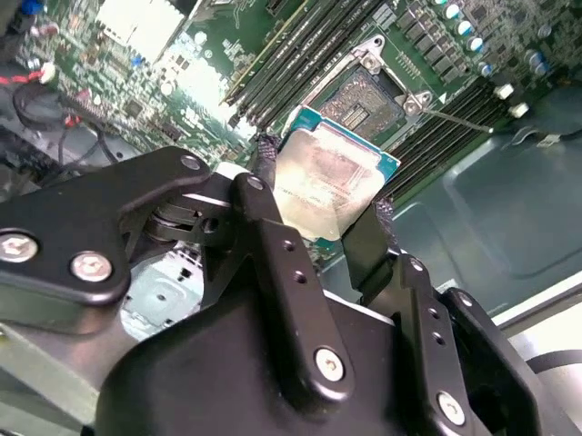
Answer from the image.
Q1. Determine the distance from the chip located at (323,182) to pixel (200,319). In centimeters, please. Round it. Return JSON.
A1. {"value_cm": 9}

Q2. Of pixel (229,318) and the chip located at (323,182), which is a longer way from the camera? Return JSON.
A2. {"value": "chip located at (323,182)"}

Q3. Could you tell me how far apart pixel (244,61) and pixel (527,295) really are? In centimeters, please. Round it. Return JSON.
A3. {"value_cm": 23}

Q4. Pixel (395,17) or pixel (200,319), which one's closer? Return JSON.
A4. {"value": "pixel (200,319)"}

